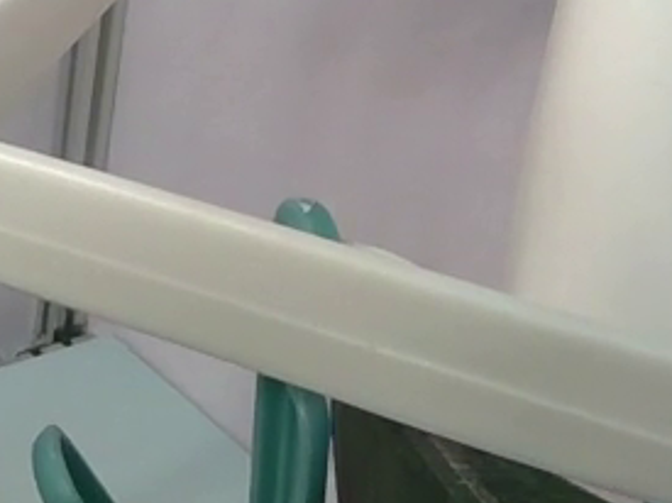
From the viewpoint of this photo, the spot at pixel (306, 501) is 132 millimetres away.
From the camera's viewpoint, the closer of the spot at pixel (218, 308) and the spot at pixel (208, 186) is the spot at pixel (218, 308).
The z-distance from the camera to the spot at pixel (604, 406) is 103 millimetres.
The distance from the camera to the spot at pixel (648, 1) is 146 millimetres.
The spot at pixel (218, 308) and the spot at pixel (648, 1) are 76 millimetres apart.
